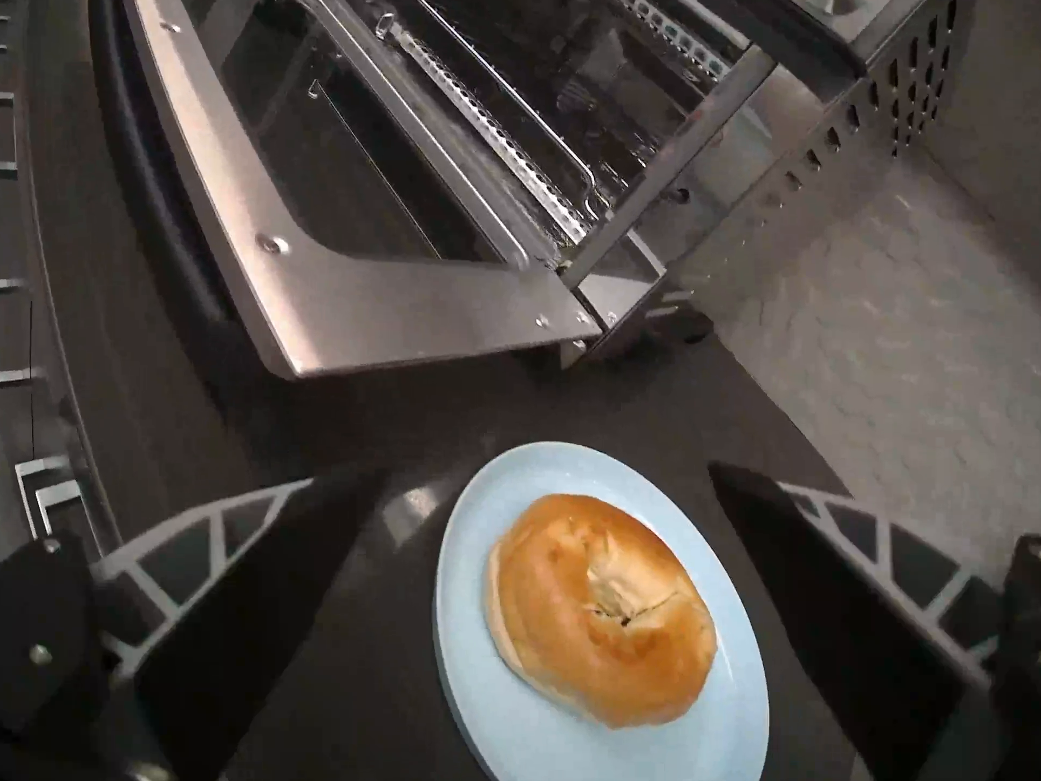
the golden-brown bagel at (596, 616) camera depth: 0.185 m.
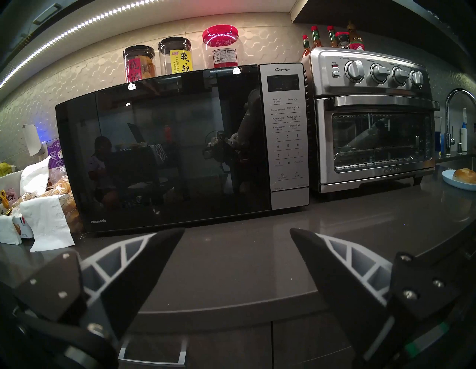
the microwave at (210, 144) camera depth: 0.340 m.
